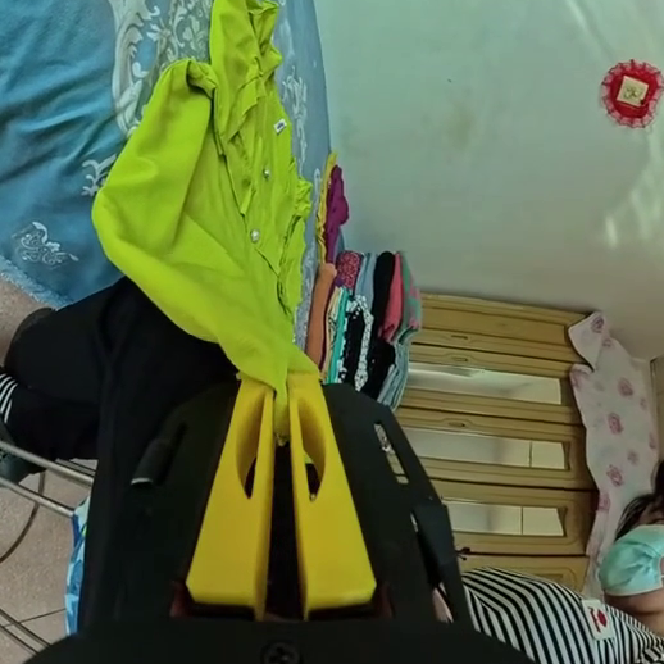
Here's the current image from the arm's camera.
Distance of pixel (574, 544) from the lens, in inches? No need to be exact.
I'd estimate 101 in.
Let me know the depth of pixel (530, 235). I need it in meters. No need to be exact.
2.75 m.
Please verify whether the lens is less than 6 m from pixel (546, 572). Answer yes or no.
yes
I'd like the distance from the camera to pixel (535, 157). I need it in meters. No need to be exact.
It's roughly 2.09 m from the lens.
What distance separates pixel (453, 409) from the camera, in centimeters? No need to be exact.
That's 325 cm.
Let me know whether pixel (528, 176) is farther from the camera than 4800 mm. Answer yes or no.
no
